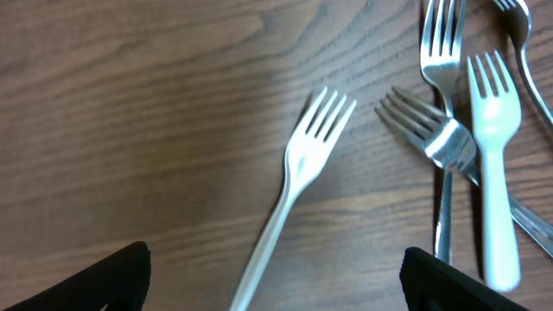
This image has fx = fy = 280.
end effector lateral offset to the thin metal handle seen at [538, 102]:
0.165 m right.
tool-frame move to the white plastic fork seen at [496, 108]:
0.123 m right / 0.028 m up / 0.081 m forward.
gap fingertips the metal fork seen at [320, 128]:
0.100 m.
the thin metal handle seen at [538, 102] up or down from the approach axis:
Up.
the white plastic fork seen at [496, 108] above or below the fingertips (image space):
Above.
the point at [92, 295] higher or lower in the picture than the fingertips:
Lower.
